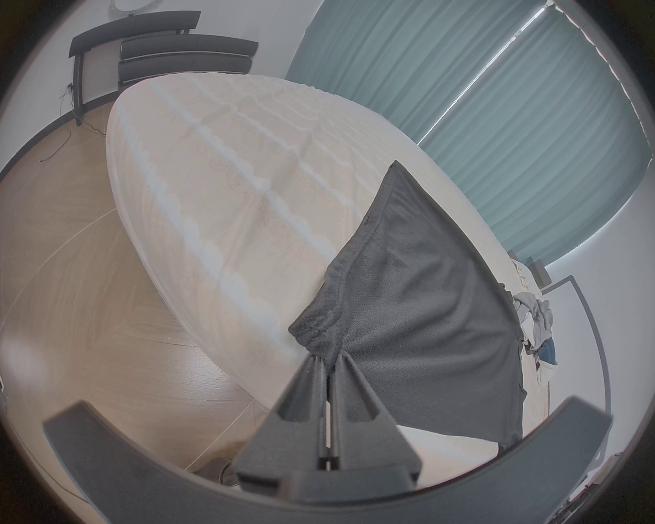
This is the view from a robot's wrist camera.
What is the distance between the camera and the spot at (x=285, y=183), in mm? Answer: Depth: 167 millimeters.
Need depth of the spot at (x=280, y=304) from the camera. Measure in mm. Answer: The depth is 114 millimeters.
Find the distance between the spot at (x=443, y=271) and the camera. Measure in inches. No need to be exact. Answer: The spot at (x=443, y=271) sits about 9 inches away.
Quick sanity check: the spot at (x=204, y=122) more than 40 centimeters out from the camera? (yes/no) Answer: No
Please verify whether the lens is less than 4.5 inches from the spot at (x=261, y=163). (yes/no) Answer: No
